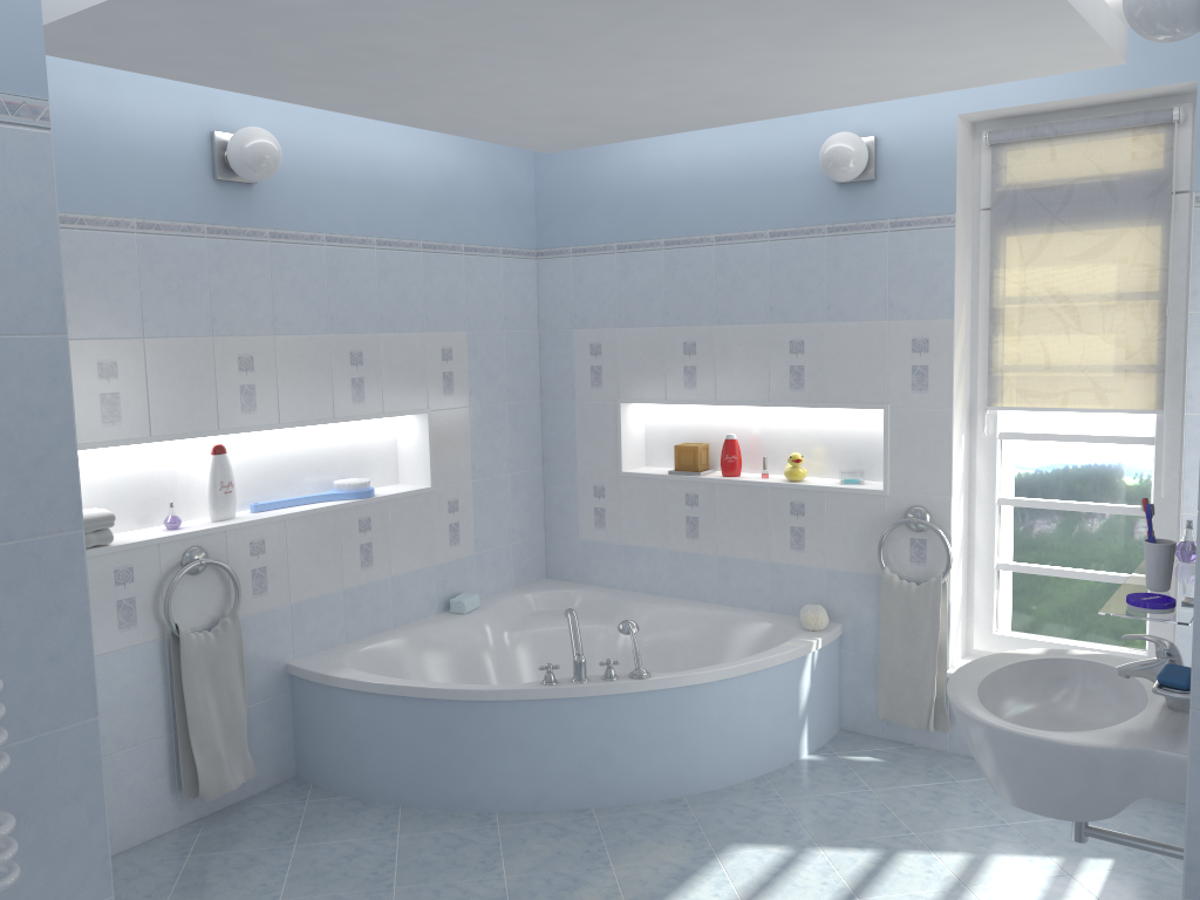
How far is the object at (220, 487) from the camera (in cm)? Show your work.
Endpoints: (217, 444), (223, 520)
Real span ≈ 27.8 cm
Apparent span = sqrt((223 - 217)^2 + (520 - 444)^2) = 76 px
Focal length ≈ 1040 px
Distance = focal length * real span / apparent span = 1040 * 27.8 / 76 = 380.4 cm
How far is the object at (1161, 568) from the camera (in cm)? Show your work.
Endpoints: (1159, 538), (1159, 592)
Real span ≈ 10.6 cm
Apparent span = 592 - 538 = 54 px
Distance = focal length * real span / apparent span = 1040 * 10.6 / 54 = 204.1 cm
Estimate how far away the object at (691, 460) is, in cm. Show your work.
Endpoints: (674, 458), (709, 458)
Real span ≈ 15.8 cm
Apparent span = 709 - 674 = 35 px
Distance = focal length * real span / apparent span = 1040 * 15.8 / 35 = 469.5 cm
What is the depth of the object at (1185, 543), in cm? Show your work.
Endpoints: (1188, 518), (1184, 563)
Real span ≈ 9.9 cm
Apparent span = sqrt((1188 - 1184)^2 + (563 - 518)^2) = 45 px
Distance = focal length * real span / apparent span = 1040 * 9.9 / 45 = 228.8 cm
